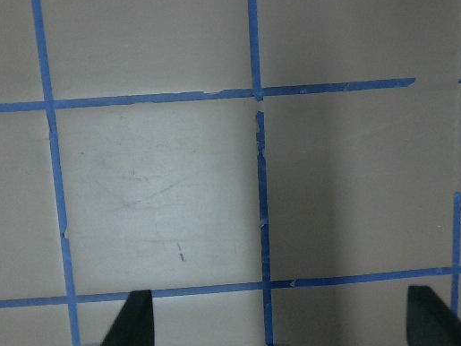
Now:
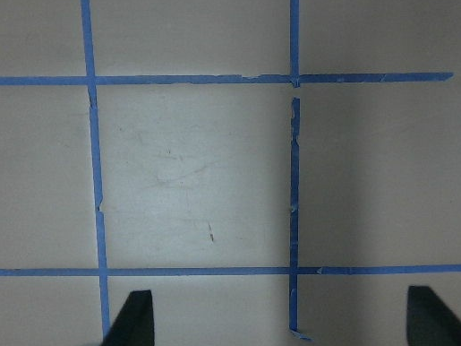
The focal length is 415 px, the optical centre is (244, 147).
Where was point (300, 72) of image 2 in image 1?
[262, 85]
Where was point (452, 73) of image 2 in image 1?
[414, 79]
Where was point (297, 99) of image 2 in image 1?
[261, 113]
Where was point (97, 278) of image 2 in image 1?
[65, 306]
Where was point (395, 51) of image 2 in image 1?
[356, 60]
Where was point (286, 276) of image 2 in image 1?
[260, 291]
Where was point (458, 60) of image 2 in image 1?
[419, 66]
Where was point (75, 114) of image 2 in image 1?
[34, 139]
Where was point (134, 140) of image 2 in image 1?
[97, 162]
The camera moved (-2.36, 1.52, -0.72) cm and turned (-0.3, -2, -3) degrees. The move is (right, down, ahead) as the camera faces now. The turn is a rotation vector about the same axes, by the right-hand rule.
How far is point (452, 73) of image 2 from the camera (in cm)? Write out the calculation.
Same point in image 1: (414, 79)
Lens distortion: small
Corrected for the turn = (414, 79) rotated by (0.3, 2, 3) degrees = (435, 85)
Disparity in x = 435 - 452 = -17 px
Pixels from centre = 435 - 244 = 191 px
Depth = (focal length × move right - pixels from centre × move ahead) / disparity = (415 × (-2.36) - 191 × (-0.72)) / (-17) = (-979.4 - (-137.52)) / (-17) = -841.88 / (-17) = 49.5 cm
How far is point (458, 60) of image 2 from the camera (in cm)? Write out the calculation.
Same point in image 1: (419, 66)
Lens distortion: small
Corrected for the turn = (419, 66) rotated by (0.3, 2, 3) degrees = (441, 72)
Disparity in x = 441 - 458 = -17 px
Pixels from centre = 441 - 244 = 197 px
Depth = (focal length × move right - pixels from centre × move ahead) / disparity = (415 × (-2.36) - 197 × (-0.72)) / (-17) = (-979.4 - (-141.84)) / (-17) = -837.56 / (-17) = 49.3 cm
